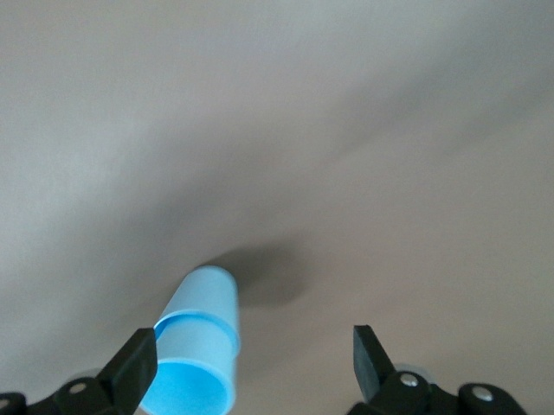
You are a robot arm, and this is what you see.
Could you work out the distance between pixel (485, 306) and pixel (10, 264)? (Unit: inches) Digits only.
=> 20
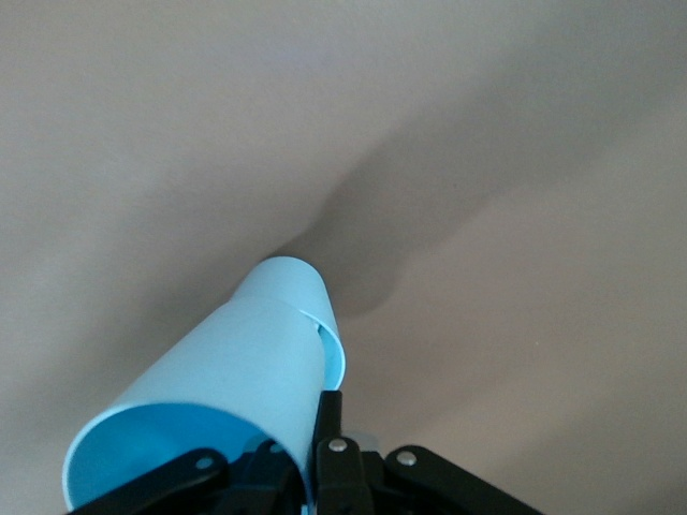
Could you work out the distance between pixel (560, 429) and pixel (195, 132)? (Unit: inches) Digits only.
=> 15
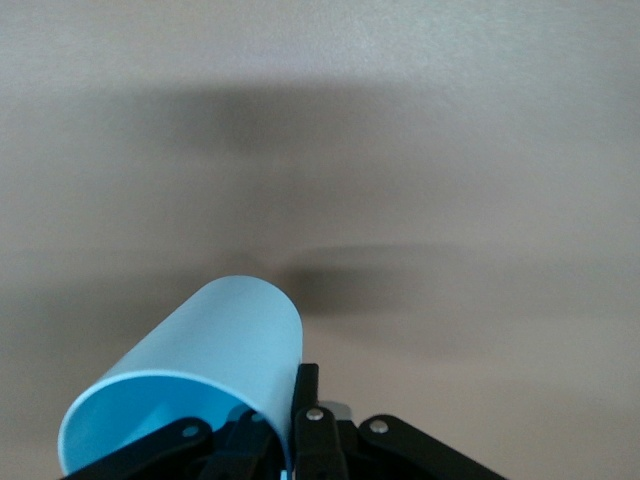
Could you work out the distance between pixel (19, 193) and pixel (287, 27)? (Unit: inches) Digits only.
=> 7
